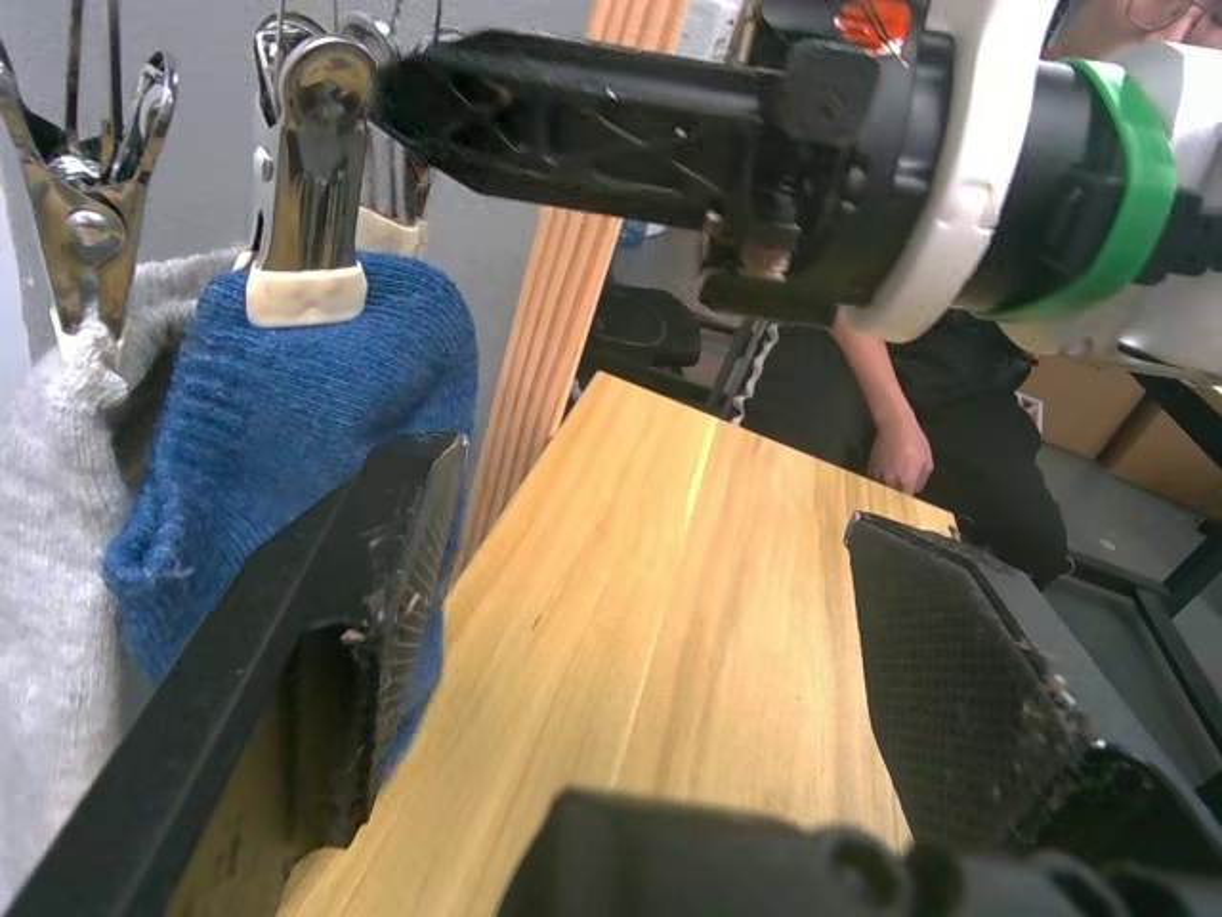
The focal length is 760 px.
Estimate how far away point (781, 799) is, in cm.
27.9
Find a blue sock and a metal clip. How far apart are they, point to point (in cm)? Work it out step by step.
Blue sock: at (277, 411), depth ≈ 9.3 cm
Metal clip: at (83, 266), depth ≈ 8.0 cm
Difference in the image plane ≈ 2.2 cm
Depth difference = 9.3 - 8.0 = 1.3 cm
Distance = sqrt(difference in the image plane^2 + depth difference^2) = sqrt(2.2^2 + 1.3^2) = 2.6 cm
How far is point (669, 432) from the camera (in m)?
0.480
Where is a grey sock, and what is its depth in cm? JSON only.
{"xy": [83, 415], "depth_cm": 8.3}
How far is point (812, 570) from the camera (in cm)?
39.5
